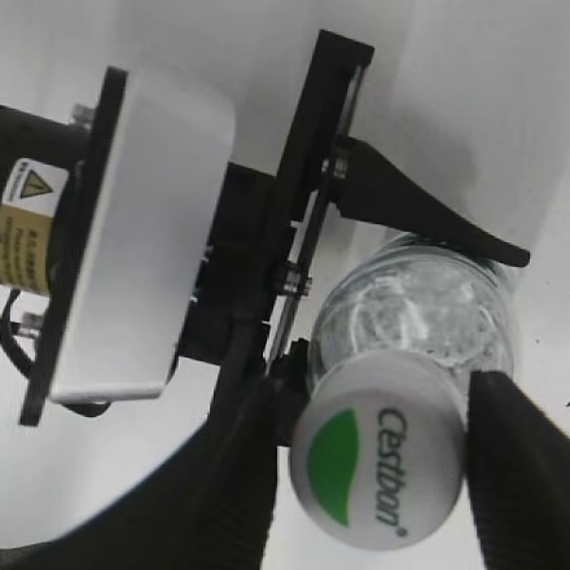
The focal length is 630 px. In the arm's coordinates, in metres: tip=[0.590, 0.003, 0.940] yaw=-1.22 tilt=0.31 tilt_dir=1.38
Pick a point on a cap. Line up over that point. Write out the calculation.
Cap: at (376, 469)
Going straight down, the gripper lands at: (372, 420)
Error right in the picture ≈ 0.005 m
Error up in the picture ≈ -0.002 m
Picture right, in the arm's axes = (cos(yaw), sin(yaw)) = (cos(-1.22), sin(-1.22)) = (0.344, -0.939)
Picture up, in the arm's axes = (-sin(yaw), cos(yaw)) = (0.939, 0.344)
Move = error right · picture right + error up · picture up = 0.005 · (0.344, -0.939) + (-0.002) · (0.939, 0.344) = (0.000, -0.005) m
Goal = tip + move = (0.590, 0.003) + (0.000, -0.005) = (0.590, -0.002) m
Length of the move = √(0.000² + (-0.005)²) = 0.005 m
Lined up before moving (within 0.02 m)? 0.005 < 0.02, so yes
